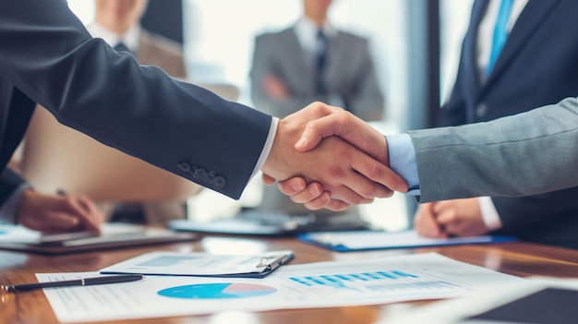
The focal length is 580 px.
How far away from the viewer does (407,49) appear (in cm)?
492

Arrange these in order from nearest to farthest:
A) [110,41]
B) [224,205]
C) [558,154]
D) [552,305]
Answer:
[552,305]
[558,154]
[110,41]
[224,205]

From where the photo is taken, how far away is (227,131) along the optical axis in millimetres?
1058

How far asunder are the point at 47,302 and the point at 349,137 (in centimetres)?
64

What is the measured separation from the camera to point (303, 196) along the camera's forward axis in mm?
1217

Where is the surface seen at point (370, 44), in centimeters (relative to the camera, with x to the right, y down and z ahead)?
(47, -67, 335)

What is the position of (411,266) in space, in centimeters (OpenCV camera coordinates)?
(20, 17, 93)

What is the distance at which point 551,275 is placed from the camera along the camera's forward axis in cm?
85

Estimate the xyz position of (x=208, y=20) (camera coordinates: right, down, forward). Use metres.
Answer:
(-0.60, -1.05, 4.32)

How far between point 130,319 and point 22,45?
2.02 feet

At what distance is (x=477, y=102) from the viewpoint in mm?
1544

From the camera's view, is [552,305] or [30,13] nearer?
[552,305]

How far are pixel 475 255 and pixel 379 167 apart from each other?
24cm

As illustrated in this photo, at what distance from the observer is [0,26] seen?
1005 millimetres

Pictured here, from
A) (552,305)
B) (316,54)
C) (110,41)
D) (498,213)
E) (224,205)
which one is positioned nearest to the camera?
(552,305)

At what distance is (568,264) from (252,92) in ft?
7.38

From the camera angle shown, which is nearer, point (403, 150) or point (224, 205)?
point (403, 150)

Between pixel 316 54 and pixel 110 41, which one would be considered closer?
pixel 110 41

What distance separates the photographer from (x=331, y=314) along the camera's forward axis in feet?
2.09

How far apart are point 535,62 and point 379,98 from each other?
1.72 metres

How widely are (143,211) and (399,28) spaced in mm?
3195

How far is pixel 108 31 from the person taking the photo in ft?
8.82

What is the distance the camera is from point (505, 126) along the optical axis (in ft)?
3.31
